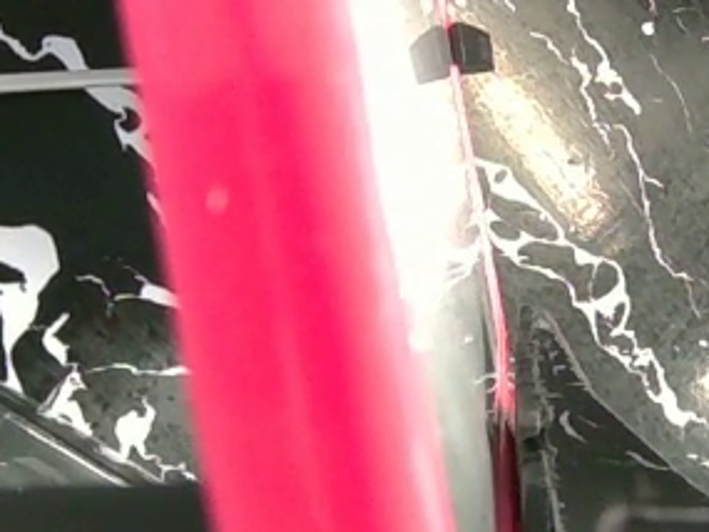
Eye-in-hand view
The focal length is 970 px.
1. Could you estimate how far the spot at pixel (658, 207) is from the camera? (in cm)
roughly 38.3 centimetres
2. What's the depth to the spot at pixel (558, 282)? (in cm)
roughly 36.1 centimetres
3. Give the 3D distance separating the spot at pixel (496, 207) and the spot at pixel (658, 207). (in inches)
roughly 3.1 inches
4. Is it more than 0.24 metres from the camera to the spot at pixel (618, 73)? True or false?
true
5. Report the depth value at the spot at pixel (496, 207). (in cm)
roughly 34.8 centimetres
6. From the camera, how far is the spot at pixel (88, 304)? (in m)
roughly 0.290 metres
